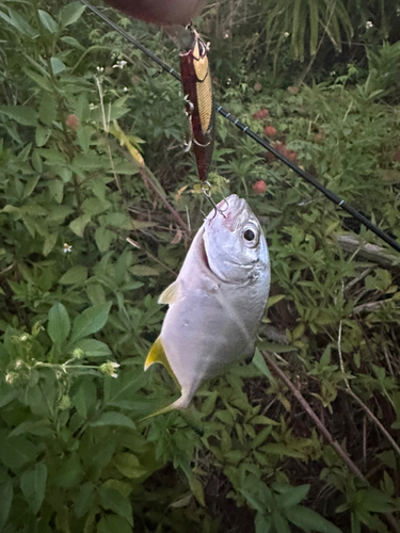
What is the length of the fishing lure near (198, 102) at its widest or tallest, whichever is longer?
9.8 centimeters

gripper aperture needed for the fishing lure near (198, 102)?
1.7 centimeters

